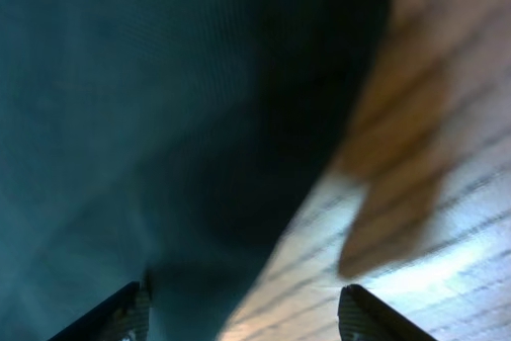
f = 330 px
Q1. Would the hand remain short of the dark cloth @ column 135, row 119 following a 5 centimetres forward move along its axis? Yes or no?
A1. no

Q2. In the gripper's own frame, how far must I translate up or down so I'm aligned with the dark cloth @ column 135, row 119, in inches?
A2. 1.8 inches up

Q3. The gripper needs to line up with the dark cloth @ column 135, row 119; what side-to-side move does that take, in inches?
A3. 1.3 inches to the left

